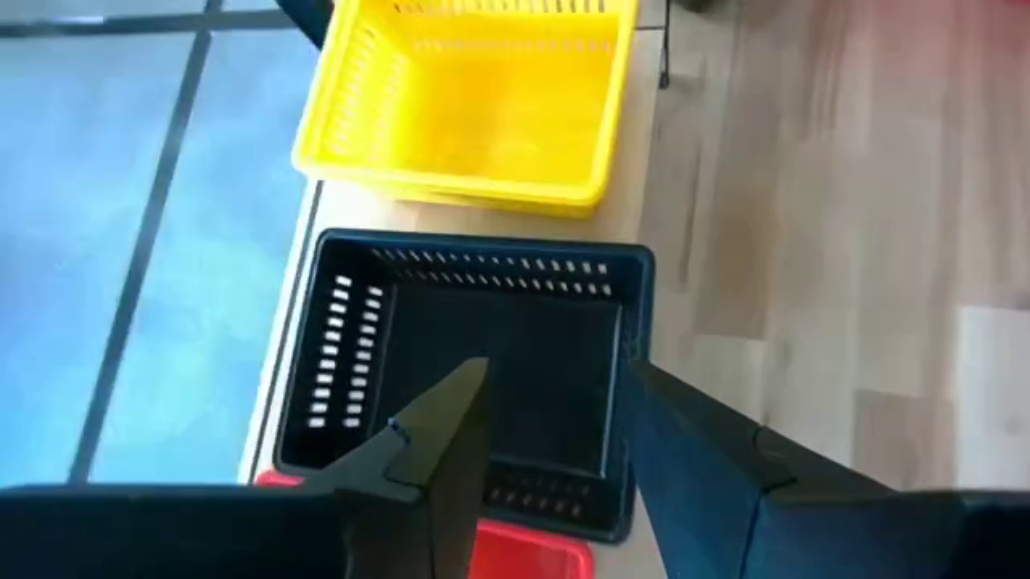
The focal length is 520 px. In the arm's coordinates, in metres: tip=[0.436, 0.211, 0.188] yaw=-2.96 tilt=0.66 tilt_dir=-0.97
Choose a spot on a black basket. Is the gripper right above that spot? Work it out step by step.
Black basket: pixel (541, 351)
Where the gripper would land: (643, 410)
Offset right in the image ≈ -0.054 m
Offset up in the image ≈ 0.033 m
Image right, in the arm's axes = (cos(yaw), sin(yaw)) = (cos(-2.96), sin(-2.96)) = (-0.984, -0.181)
Image up, in the arm's axes = (-sin(yaw), cos(yaw)) = (0.181, -0.984)
Move = offset right × image right + offset up × image up = -0.054 × (-0.984, -0.181) + 0.033 × (0.181, -0.984) = (0.059, -0.023) m
Goal = tip + move = (0.436, 0.211) + (0.059, -0.023) = (0.495, 0.188) m
Distance to move = √(0.059² + (-0.023)²) = 0.063 m
Lined up (within 0.02 m)? 0.063 ≥ 0.02, so no
